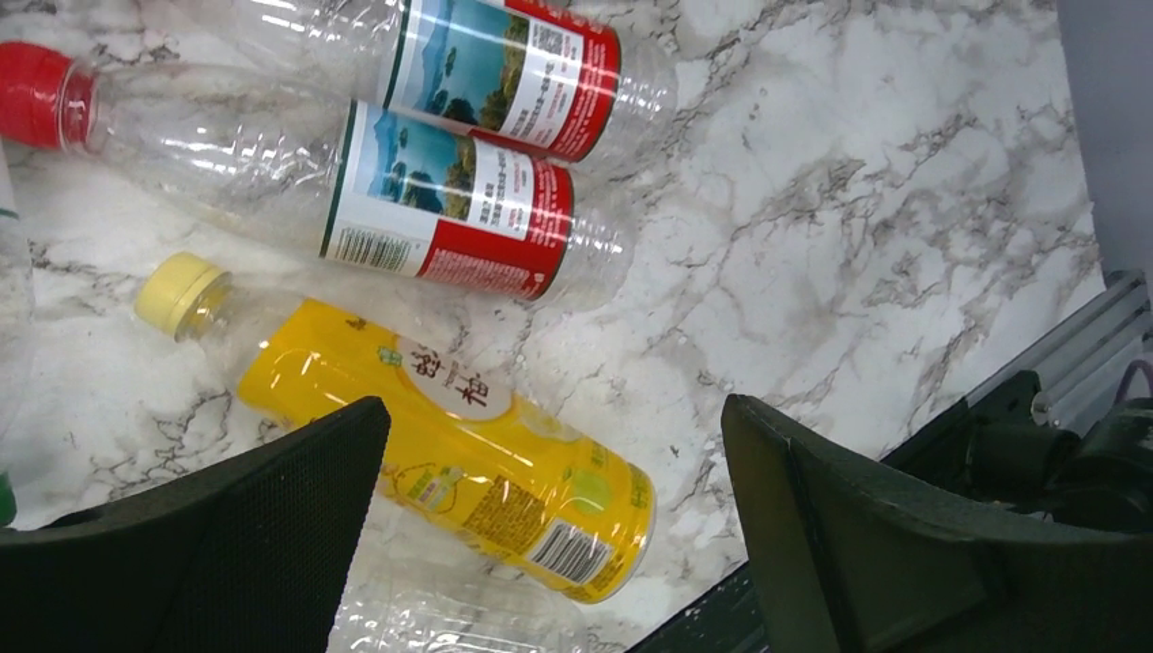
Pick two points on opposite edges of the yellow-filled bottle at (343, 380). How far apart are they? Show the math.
Physical span ≈ 21.7 cm
Edges: (156, 269), (640, 557)
Span in the image = √((640 - 156)² + (557 - 269)²) = 563 px
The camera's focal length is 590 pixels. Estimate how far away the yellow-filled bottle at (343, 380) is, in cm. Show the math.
Distance = focal length × physical span / span in the image = 590 × 21.7 / 563 = 22.7 cm
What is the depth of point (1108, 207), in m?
0.576
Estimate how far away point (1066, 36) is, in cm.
53.5
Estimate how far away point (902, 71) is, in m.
0.431
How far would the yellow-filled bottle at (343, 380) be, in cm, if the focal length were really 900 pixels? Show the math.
Distance = focal length × physical span / span in the image = 900 × 21.7 / 563 = 34.7 cm
